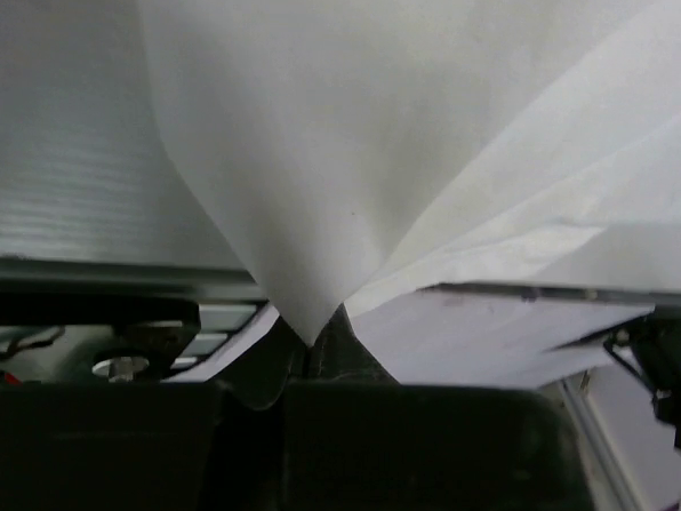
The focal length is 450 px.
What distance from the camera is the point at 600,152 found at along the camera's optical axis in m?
0.148

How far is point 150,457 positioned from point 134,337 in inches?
5.63

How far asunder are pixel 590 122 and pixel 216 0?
111 mm

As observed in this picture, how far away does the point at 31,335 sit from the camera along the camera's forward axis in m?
0.139

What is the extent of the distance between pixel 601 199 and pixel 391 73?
0.126 m

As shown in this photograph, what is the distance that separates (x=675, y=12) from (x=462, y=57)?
0.051 metres

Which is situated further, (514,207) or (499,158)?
(514,207)

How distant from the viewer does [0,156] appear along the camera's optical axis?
0.085 metres

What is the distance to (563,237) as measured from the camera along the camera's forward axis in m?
0.199

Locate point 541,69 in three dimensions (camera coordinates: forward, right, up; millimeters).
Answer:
(105, 47, 44)

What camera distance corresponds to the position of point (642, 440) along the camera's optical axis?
717 mm

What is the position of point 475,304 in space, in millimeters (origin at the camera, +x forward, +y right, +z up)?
(245, 74, -27)

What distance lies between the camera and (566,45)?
100 millimetres

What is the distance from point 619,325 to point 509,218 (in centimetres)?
34.2

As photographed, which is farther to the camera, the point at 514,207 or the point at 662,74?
the point at 514,207

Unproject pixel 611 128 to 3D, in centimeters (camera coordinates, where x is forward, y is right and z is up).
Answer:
(13.7, 8.3, 3.9)

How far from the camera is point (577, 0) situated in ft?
0.295

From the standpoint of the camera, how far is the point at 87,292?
0.450 ft

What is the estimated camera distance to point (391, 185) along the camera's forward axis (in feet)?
0.429

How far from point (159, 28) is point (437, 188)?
90 mm

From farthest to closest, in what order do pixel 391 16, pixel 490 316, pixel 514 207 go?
1. pixel 490 316
2. pixel 514 207
3. pixel 391 16

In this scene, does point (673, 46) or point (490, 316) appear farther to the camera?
point (490, 316)

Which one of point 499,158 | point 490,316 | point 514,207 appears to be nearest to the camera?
point 499,158
